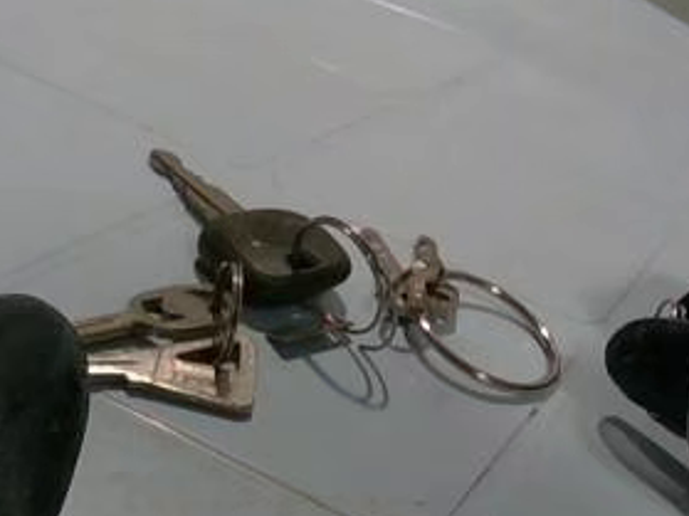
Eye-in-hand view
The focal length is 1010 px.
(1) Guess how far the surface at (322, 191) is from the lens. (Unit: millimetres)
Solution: roughly 307 mm
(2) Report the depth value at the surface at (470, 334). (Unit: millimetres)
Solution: roughly 262 mm
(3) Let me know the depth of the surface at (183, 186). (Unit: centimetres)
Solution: roughly 27.8 cm
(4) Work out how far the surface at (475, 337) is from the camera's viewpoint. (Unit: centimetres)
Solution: roughly 26.2 cm
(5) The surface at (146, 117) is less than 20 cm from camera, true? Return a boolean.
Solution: false
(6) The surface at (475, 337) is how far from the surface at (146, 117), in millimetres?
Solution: roughly 128 mm
